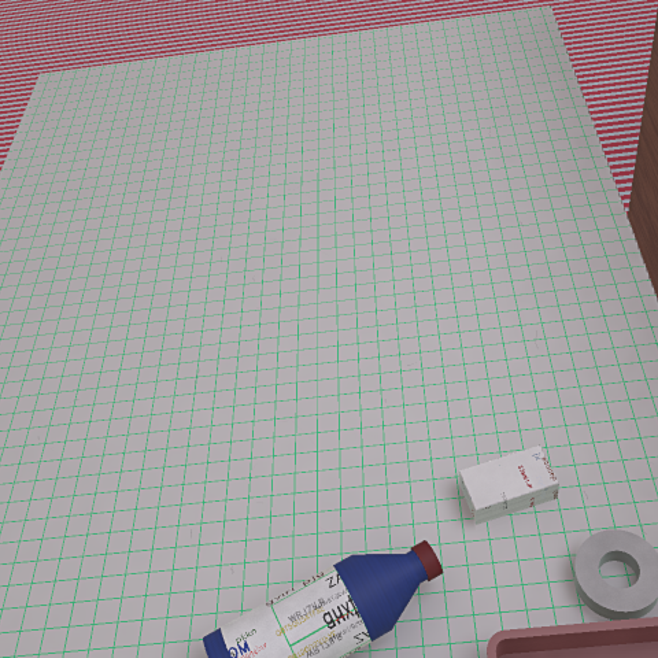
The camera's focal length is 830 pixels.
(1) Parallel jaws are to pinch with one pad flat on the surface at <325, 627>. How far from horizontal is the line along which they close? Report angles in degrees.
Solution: 56
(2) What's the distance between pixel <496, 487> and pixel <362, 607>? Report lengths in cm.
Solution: 16.2
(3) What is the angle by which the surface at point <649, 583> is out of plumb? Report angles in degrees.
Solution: 90
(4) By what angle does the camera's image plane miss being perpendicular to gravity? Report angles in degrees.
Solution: 42
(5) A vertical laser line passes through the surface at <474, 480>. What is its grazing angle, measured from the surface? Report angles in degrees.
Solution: 90
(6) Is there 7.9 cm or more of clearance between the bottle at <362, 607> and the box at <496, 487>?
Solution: No.
